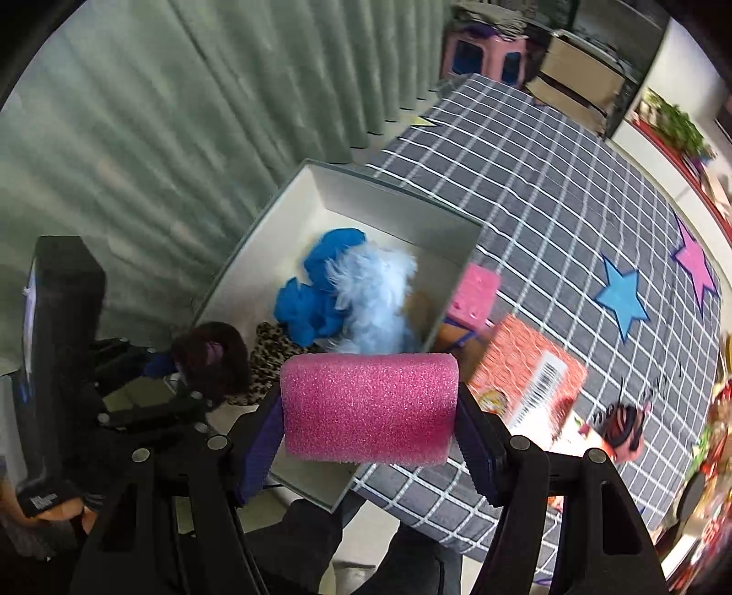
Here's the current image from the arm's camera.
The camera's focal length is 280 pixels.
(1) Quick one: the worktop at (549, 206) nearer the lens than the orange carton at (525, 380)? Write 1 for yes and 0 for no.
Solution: 0
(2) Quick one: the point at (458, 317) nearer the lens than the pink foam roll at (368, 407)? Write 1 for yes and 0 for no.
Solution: 0
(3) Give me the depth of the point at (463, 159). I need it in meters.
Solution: 0.374
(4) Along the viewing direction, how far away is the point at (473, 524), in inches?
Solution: 9.5
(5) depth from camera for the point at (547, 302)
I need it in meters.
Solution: 0.310
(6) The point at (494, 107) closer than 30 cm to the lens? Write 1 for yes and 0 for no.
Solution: 0
